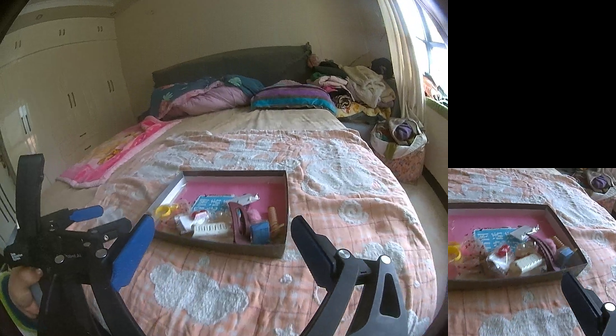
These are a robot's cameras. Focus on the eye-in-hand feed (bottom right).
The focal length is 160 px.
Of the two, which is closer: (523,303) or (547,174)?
(523,303)

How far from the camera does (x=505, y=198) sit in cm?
48.6

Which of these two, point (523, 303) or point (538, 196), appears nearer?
point (523, 303)

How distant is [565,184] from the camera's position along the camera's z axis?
751mm

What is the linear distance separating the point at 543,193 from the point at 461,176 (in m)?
0.341

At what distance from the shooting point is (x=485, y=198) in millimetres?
460

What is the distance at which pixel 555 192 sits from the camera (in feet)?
2.107

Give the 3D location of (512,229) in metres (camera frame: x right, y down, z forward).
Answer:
(-0.049, -0.057, 0.383)

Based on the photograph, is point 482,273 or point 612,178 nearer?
point 482,273

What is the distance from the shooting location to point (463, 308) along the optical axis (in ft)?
0.727

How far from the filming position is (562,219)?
485 mm

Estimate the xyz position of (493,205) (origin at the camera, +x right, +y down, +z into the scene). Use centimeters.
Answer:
(-10.2, -12.4, 39.1)

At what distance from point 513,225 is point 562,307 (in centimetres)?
23.4

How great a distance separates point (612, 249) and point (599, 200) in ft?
3.803

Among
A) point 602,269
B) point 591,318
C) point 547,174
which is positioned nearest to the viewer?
point 591,318

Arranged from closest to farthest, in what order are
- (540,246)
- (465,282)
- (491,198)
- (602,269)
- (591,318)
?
(591,318) → (465,282) → (540,246) → (602,269) → (491,198)

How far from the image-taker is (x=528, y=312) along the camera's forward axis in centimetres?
25.9

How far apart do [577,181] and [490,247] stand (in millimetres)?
1505

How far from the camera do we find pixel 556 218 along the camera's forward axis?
0.423 m

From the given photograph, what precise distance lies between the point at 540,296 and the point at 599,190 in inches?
59.27

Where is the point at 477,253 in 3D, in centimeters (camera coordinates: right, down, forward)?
(-9.7, 0.4, 27.0)

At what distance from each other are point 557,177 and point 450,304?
0.779 m

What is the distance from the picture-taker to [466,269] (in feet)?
0.820
